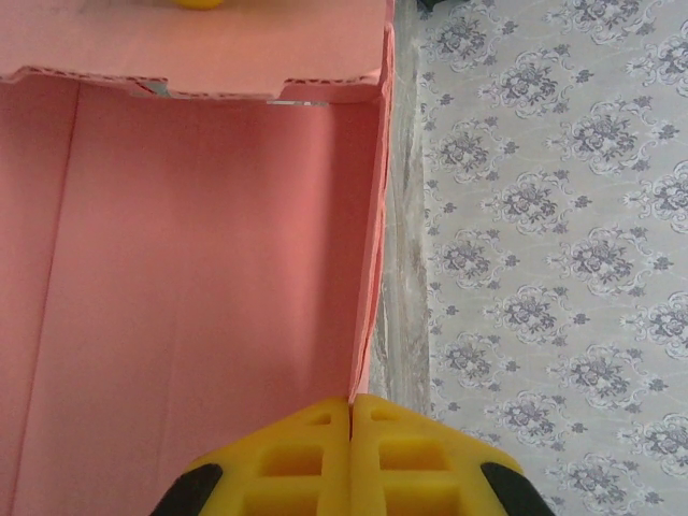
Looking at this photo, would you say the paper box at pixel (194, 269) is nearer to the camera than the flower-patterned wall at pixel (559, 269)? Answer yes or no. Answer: yes
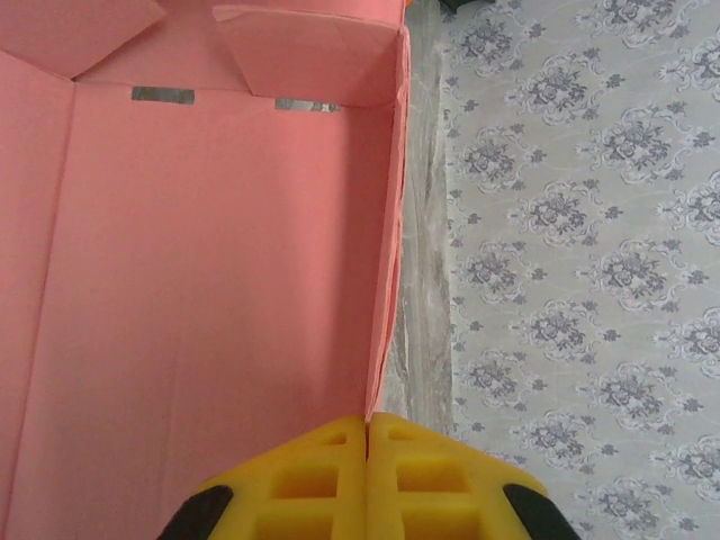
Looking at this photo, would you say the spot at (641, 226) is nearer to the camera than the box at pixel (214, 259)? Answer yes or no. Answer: no
